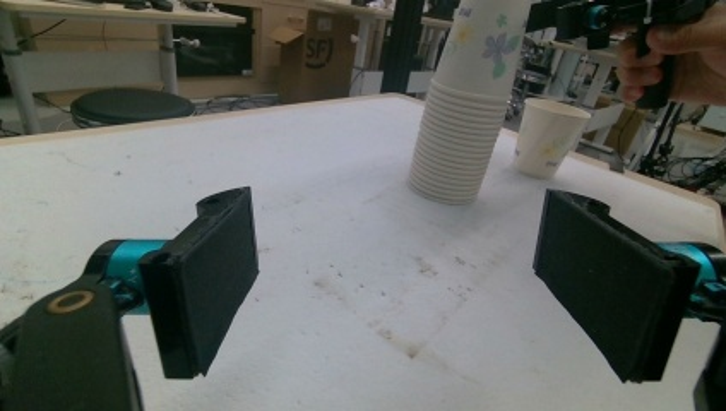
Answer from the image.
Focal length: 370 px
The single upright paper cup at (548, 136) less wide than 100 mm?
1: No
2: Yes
2: Yes
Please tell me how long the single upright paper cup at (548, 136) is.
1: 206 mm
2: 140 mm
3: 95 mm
3: 95 mm
